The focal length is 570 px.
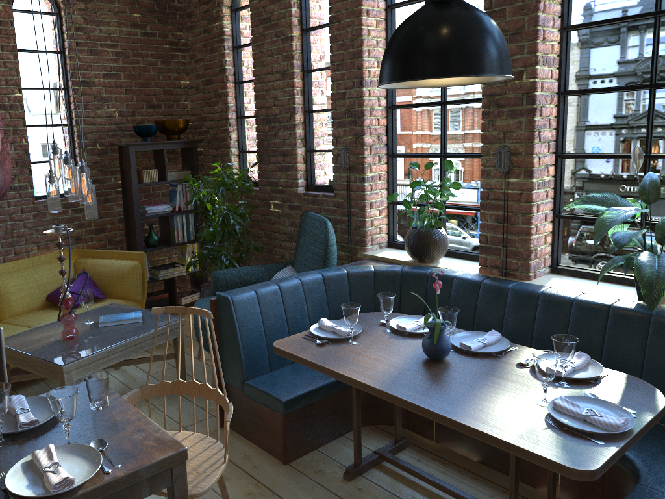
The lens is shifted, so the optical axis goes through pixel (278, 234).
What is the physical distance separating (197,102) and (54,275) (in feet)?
6.92

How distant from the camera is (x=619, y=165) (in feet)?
9.87

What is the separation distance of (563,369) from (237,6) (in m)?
4.09

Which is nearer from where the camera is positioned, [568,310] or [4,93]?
[568,310]

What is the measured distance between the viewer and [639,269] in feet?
8.19

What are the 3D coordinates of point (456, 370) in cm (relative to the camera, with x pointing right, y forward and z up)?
(76, 245, -58)

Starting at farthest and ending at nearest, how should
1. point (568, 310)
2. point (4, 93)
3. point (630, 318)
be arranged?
point (4, 93), point (568, 310), point (630, 318)

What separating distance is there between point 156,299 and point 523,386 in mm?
3774

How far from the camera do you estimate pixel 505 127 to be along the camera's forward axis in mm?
3160

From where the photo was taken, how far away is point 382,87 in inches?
95.6

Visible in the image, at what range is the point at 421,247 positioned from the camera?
3657 mm

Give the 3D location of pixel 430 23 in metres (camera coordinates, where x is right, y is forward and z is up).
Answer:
(0.56, 2.10, 0.78)

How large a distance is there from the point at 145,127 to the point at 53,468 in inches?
148

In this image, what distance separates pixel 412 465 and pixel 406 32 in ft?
6.59

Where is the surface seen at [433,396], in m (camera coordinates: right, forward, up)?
(0.61, 2.23, -0.63)

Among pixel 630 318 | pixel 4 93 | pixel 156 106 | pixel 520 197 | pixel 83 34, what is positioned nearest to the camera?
pixel 630 318

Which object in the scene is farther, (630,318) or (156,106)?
(156,106)

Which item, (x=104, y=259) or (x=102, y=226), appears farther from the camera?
(x=102, y=226)

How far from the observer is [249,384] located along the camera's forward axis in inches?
122

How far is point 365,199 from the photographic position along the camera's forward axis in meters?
4.06

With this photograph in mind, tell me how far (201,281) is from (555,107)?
11.7ft

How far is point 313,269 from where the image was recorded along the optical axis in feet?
13.1

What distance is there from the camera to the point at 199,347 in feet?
14.5
